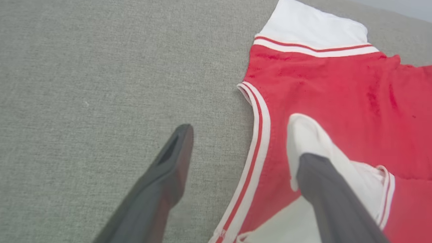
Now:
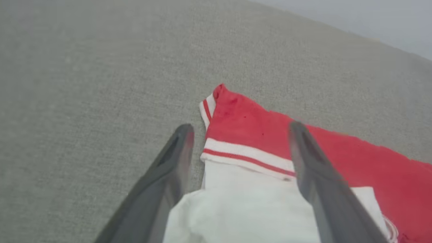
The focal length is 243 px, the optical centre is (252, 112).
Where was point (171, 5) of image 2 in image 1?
[183, 8]
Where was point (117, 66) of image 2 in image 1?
[138, 102]
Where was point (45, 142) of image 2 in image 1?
[82, 208]
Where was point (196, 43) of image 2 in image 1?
[216, 58]
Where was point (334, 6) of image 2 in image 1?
out of view
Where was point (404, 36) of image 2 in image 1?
out of view
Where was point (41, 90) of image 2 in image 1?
[65, 145]
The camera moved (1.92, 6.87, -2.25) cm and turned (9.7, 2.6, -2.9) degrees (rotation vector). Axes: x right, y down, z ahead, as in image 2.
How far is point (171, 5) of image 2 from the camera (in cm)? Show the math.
In image 1: (183, 8)
Lens distortion: small
Corrected for the turn = (183, 8) rotated by (-9.7, -2.6, 2.9) degrees = (179, 49)
Disparity in y = 49 - 5 = 44 px
Pixels from centre = 49 - 112 = -63 px
Depth = (focal length * move down - pixels from centre * move ahead) / disparity = (243 * 6.87 - (-63) * (-2.25)) / 44 = (1669.41 - 141.75) / 44 = 1527.66 / 44 = 34.7 cm
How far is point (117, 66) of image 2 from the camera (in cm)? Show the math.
In image 1: (138, 102)
Lens distortion: small
Corrected for the turn = (138, 102) rotated by (-9.7, -2.6, 2.9) degrees = (123, 137)
Disparity in y = 137 - 66 = 71 px
Pixels from centre = 137 - 112 = 25 px
Depth = (focal length * move down - pixels from centre * move ahead) / disparity = (243 * 6.87 - 25 * (-2.25)) / 71 = (1669.41 - (-56.25)) / 71 = 1725.66 / 71 = 24.3 cm
